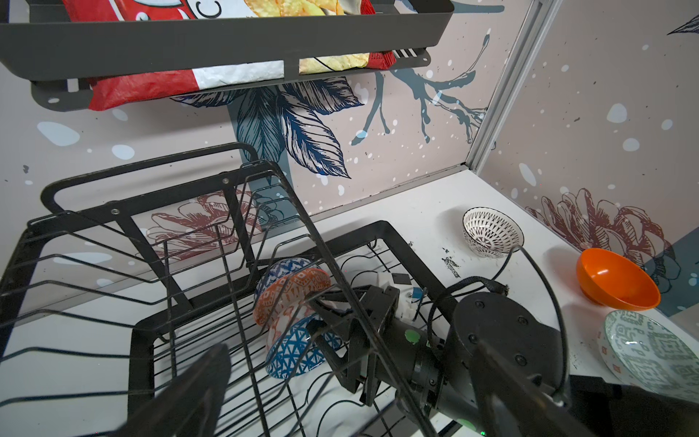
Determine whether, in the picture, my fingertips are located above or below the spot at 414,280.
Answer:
Below.
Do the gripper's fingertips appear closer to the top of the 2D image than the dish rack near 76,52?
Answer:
No.
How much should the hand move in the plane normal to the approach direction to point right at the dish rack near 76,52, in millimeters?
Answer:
Left by 181 mm, up by 104 mm.
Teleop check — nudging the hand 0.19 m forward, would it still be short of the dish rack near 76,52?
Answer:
No.
